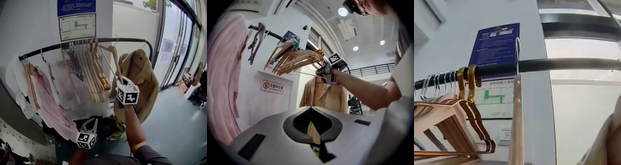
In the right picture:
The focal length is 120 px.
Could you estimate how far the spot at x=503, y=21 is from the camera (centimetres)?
90.1 cm.
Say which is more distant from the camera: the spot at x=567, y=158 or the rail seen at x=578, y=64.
The spot at x=567, y=158.
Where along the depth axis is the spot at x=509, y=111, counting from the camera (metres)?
0.495 m.
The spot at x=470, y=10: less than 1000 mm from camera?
Nope.
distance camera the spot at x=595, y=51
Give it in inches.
43.8 in.
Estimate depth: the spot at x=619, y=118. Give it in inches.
7.7 in.
